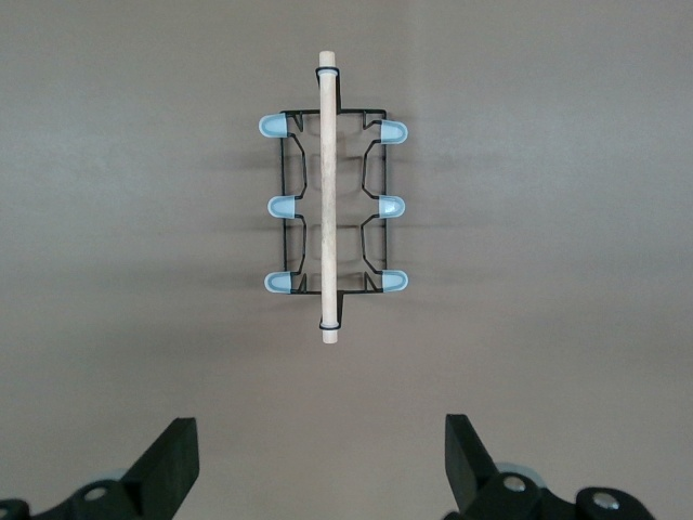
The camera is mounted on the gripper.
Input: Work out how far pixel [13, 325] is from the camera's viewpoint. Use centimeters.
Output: In this image, the depth of pixel [13, 325] is roughly 55.1 centimeters.
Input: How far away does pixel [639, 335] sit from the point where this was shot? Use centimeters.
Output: The photo places pixel [639, 335] at a depth of 56.3 centimeters.
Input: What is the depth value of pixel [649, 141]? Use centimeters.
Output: The distance between the camera and pixel [649, 141] comes out to 52.9 centimeters.
